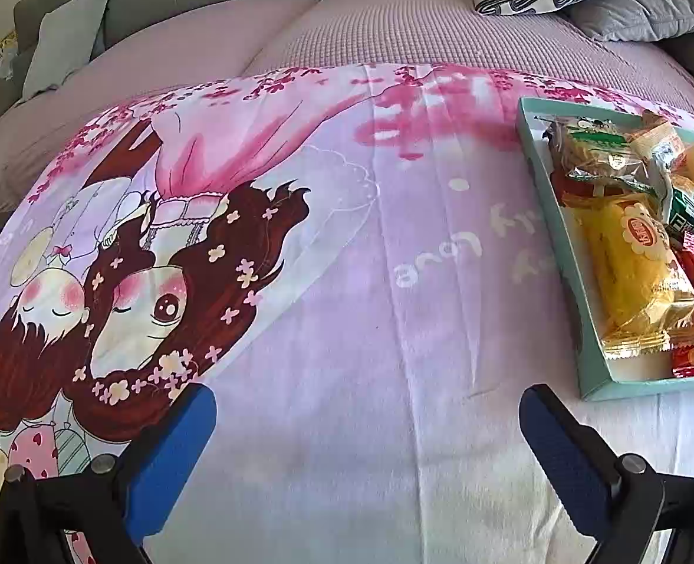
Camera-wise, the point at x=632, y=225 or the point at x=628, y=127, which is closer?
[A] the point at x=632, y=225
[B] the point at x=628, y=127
A
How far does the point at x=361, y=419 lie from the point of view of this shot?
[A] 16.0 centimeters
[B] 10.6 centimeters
A
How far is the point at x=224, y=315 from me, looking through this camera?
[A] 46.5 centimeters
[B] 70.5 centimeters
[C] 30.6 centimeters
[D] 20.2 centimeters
D
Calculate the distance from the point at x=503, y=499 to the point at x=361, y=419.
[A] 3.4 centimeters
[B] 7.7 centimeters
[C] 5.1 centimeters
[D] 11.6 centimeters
B
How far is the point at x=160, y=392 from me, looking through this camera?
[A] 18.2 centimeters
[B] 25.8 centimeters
A
